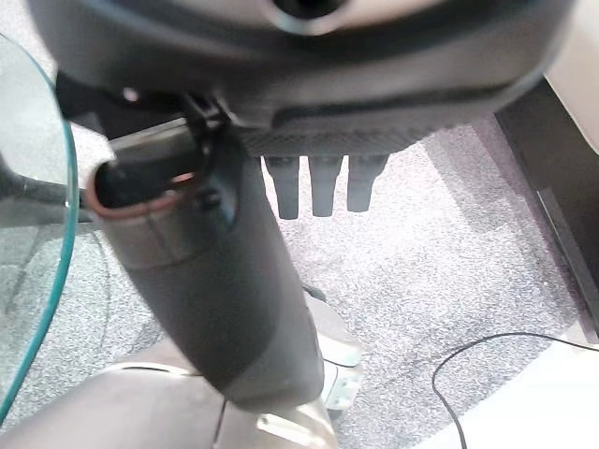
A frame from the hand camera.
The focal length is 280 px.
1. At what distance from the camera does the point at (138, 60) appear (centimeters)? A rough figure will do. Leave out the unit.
5
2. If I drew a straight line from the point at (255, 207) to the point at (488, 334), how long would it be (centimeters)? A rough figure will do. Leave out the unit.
70
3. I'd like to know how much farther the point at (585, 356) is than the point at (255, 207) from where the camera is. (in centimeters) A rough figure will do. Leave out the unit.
53
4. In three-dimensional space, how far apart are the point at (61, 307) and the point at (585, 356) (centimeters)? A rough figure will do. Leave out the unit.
110
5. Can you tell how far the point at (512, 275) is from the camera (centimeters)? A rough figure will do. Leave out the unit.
61
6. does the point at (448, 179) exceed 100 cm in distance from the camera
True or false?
False
